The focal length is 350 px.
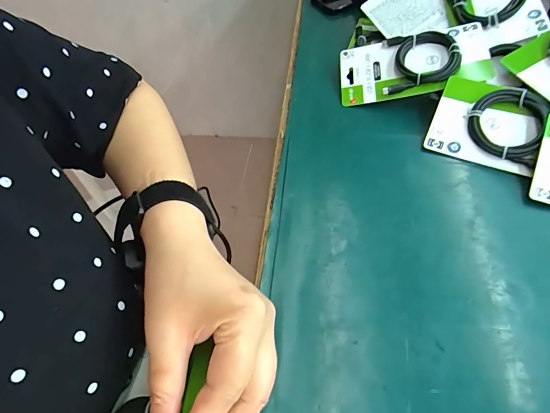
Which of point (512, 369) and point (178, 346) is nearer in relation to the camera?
point (178, 346)

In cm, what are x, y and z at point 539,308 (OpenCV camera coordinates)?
(22.4, 8.7, 30.0)

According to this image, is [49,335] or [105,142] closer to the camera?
[49,335]

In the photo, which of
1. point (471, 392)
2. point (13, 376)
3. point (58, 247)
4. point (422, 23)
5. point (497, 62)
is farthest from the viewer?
point (422, 23)

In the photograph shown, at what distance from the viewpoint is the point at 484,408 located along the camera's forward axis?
0.836 feet

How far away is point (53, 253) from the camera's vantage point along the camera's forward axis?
0.191 metres

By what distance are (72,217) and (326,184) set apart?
254 mm

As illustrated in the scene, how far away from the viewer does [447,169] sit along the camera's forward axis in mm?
397

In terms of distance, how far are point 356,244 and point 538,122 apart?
0.825 ft

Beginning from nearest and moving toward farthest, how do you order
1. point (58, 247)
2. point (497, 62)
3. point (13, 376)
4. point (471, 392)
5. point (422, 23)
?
point (13, 376)
point (58, 247)
point (471, 392)
point (497, 62)
point (422, 23)

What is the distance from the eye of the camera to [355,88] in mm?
480

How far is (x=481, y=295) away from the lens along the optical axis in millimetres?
306

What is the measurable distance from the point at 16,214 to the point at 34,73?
101 millimetres

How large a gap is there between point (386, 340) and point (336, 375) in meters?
0.051

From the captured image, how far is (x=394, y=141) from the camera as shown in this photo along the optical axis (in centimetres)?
42.7

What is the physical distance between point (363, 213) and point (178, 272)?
8.78 inches

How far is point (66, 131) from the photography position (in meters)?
0.256

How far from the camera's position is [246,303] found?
0.190m

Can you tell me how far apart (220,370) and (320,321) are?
0.139 meters

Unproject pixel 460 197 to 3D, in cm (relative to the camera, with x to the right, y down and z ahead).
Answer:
(19.6, -1.0, 37.4)

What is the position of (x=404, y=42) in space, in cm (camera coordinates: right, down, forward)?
(17.4, -22.2, 47.9)

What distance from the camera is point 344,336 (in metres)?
0.293

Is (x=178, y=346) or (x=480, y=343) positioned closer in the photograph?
(x=178, y=346)
